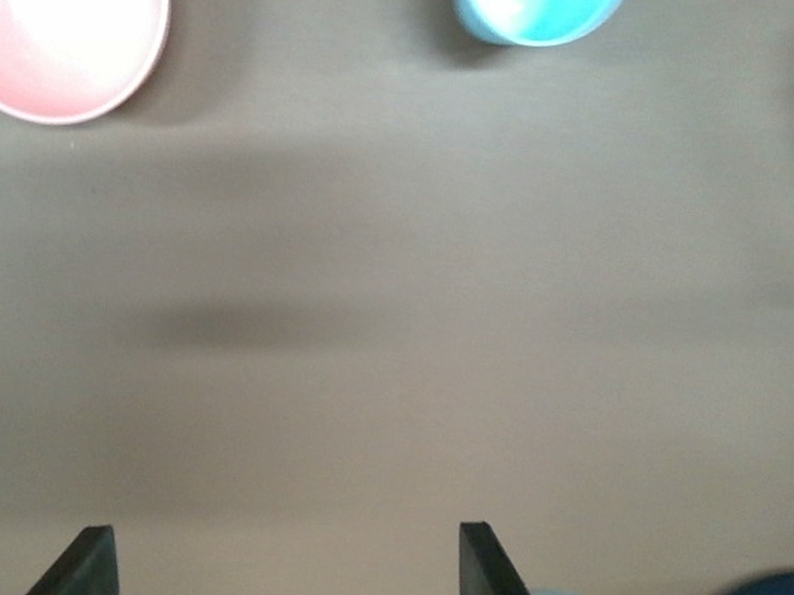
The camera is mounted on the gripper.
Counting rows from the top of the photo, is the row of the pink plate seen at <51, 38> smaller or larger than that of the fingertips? Smaller.
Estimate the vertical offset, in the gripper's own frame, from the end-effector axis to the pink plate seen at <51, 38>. 8.2 inches up.
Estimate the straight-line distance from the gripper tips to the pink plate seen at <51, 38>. 13.3 inches.
